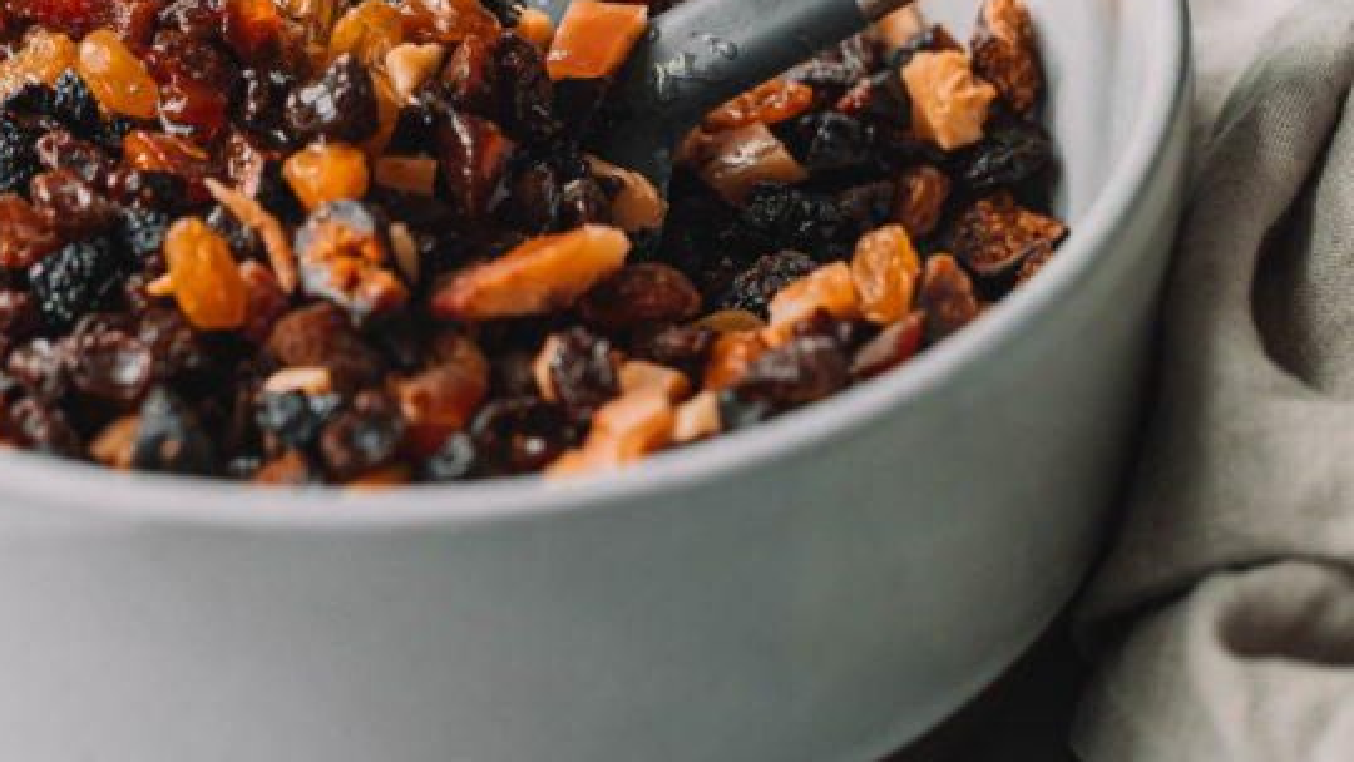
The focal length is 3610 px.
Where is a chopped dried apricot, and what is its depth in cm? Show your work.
Pixel: (532, 274)
Endpoints: (432, 309), (625, 244)
Span in the image = √((625 − 432)² + (309 − 244)²) = 204 px
Actual span ≈ 3.2 cm
Distance from the camera = focal length × actual span ÷ span in the image = 3610 × 3.2 ÷ 204 = 56.6 cm
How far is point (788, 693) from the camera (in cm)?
51.8
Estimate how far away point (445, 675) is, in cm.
49.8
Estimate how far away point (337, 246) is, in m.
0.56
